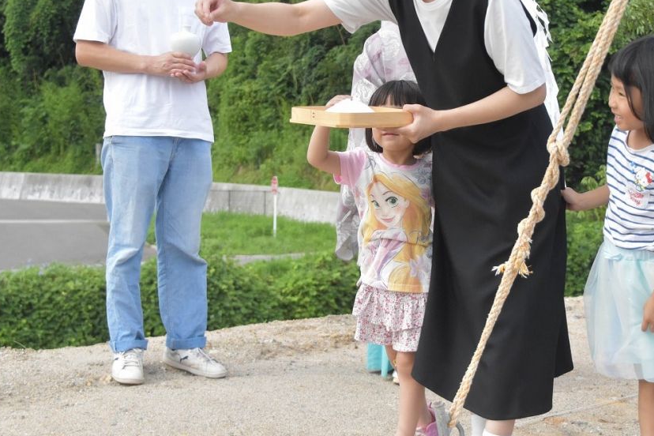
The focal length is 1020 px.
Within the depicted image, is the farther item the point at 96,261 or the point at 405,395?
the point at 96,261

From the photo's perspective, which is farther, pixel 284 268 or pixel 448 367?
pixel 284 268

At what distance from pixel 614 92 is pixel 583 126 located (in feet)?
30.2

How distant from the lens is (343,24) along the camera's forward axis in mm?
3244

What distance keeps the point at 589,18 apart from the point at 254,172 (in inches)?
317

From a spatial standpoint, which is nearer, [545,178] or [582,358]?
[545,178]

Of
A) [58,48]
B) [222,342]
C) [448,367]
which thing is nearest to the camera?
[448,367]

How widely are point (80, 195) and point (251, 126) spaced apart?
4.37 meters

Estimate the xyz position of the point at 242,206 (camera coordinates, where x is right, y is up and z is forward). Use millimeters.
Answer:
(-1423, 193, 17049)

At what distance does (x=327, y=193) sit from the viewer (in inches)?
610

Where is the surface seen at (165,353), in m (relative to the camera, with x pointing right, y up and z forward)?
(-0.72, -0.60, 4.57)

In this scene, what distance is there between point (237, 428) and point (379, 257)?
3.16ft

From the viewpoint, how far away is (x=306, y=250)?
37.6 ft

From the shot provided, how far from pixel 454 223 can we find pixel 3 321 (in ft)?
11.4

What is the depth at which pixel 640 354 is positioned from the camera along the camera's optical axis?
9.20 ft

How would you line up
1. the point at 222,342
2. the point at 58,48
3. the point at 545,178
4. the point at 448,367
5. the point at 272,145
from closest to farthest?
the point at 545,178 → the point at 448,367 → the point at 222,342 → the point at 272,145 → the point at 58,48

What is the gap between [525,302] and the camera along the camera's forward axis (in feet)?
9.19

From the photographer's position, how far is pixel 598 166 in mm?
11980

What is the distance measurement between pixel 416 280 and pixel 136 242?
1.51 m

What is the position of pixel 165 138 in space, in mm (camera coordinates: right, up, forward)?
(-677, 333, 4255)

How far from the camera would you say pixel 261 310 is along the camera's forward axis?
20.8 ft

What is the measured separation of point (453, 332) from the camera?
2.96m

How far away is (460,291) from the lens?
292cm
